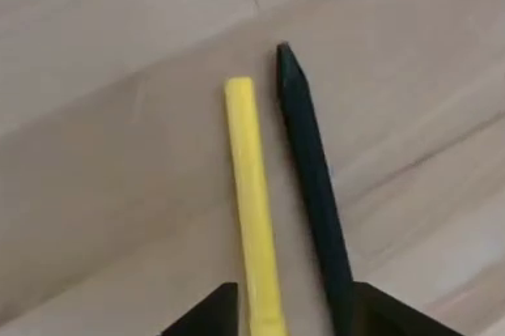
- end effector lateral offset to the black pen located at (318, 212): right by 11 millimeters
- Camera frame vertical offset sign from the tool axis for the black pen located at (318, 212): up
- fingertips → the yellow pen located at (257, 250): 28 millimeters
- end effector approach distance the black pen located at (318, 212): 36 millimeters
